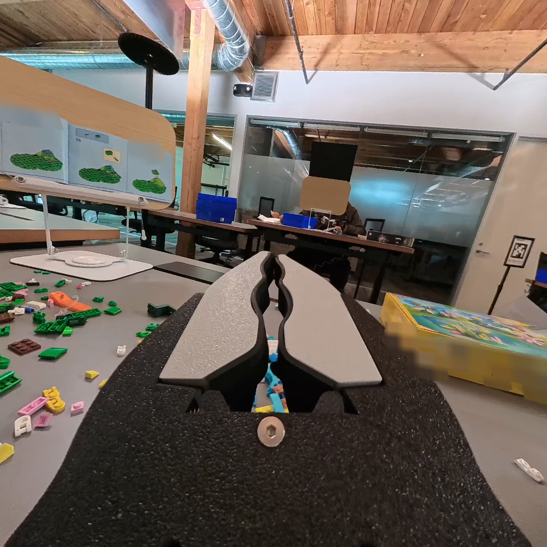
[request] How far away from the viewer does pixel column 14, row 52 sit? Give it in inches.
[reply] Around 149.5 inches.
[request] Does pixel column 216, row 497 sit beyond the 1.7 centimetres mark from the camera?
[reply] Yes.
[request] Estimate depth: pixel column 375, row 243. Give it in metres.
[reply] I'd estimate 1.563 metres.
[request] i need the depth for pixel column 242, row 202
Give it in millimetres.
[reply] Around 4131 millimetres.
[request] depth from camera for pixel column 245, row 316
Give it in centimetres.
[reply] About 8.4 centimetres.
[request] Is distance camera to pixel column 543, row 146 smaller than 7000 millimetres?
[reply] Yes.
